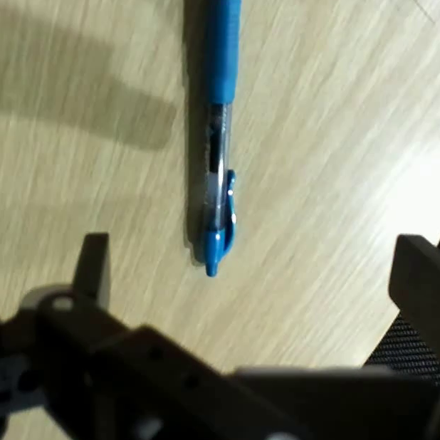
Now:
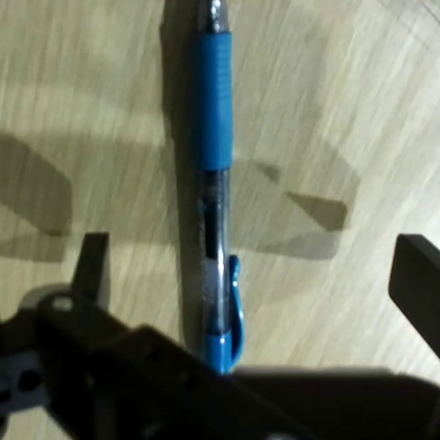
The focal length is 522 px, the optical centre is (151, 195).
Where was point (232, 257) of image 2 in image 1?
[230, 171]
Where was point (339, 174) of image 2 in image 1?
[319, 108]
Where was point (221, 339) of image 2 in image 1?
[216, 235]
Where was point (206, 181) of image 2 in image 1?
[213, 112]
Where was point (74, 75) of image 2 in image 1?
[111, 21]
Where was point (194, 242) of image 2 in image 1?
[200, 159]
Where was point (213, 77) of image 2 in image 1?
[225, 29]
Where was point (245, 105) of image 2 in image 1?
[248, 50]
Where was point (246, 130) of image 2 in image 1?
[248, 71]
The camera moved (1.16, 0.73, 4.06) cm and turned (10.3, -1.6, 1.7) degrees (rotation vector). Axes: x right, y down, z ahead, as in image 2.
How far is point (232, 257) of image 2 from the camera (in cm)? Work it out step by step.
Same point in image 1: (230, 171)
Lens distortion: small
Corrected for the turn = (230, 171) rotated by (-10.3, 1.6, -1.7) degrees = (246, 263)
Disparity in x = 246 - 232 = 14 px
Pixels from centre = 246 - 151 = 95 px
Depth = (focal length × move right - pixels from centre × move ahead) / disparity = (522 × 1.16 - 95 × 4.06) / 14 = (605.52 - 385.7) / 14 = 219.82 / 14 = 15.7 cm
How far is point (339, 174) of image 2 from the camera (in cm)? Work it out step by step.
Same point in image 1: (319, 108)
Lens distortion: small
Corrected for the turn = (319, 108) rotated by (-10.3, 1.6, -1.7) degrees = (331, 197)
Disparity in y = 197 - 174 = 23 px
Pixels from centre = 197 - 195 = 2 px
Depth = (focal length × move down - pixels from centre × move ahead) / disparity = (522 × 0.73 - 2 × 4.06) / 23 = (381.06 - 8.12) / 23 = 372.94 / 23 = 16.2 cm
